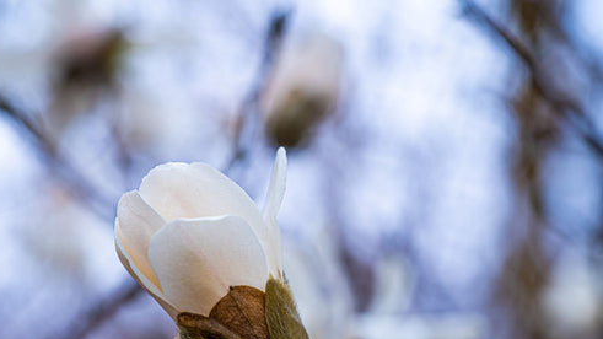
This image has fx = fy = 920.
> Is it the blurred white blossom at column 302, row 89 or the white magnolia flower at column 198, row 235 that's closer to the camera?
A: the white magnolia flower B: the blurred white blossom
A
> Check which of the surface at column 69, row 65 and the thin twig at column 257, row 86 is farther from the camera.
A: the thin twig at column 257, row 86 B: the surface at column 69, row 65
B
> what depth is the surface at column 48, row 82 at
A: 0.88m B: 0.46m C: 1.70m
B
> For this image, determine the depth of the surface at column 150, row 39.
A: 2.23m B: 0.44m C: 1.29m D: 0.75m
B
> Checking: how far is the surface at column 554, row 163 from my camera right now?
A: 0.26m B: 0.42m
B
